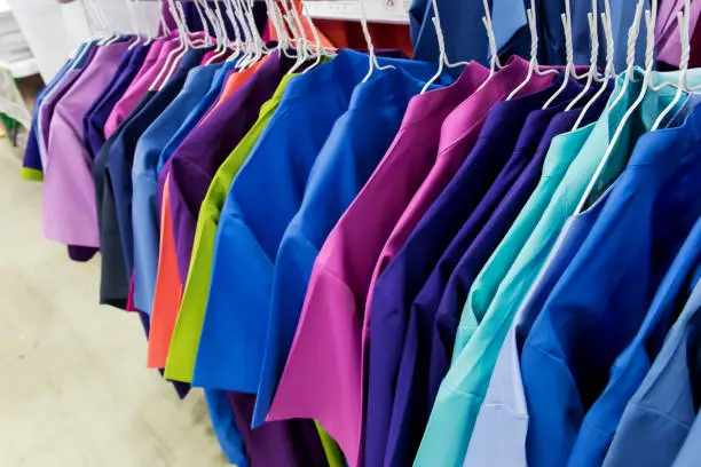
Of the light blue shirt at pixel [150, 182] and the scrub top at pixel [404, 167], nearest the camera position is the scrub top.
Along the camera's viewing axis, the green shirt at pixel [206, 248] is 106.3 cm out.
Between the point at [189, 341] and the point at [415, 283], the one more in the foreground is the point at [415, 283].
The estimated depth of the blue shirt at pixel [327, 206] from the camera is 99.6 cm.
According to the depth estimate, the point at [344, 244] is 93.3 cm from the camera.
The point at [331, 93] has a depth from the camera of 113.4 cm.
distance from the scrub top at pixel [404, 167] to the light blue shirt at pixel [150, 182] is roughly 44.2 cm
